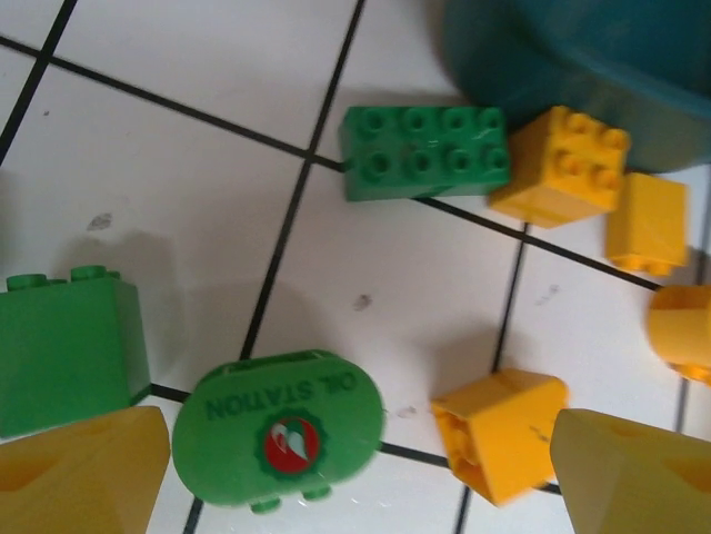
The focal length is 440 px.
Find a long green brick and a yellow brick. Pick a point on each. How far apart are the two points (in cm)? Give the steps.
Long green brick: pixel (424, 150), depth: about 16.1 cm
Yellow brick: pixel (561, 166), depth: about 15.5 cm
Gap in the image plane: about 4.8 cm
Depth gap = 16.1 - 15.5 = 0.6 cm
Straight-line distance = sqrt(gap in the image plane^2 + depth gap^2) = sqrt(4.8^2 + 0.6^2) = 4.8 cm
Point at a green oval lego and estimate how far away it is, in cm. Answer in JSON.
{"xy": [291, 427], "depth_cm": 12.9}
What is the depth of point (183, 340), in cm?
15.6
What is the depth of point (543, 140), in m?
0.162
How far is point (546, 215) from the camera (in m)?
0.181
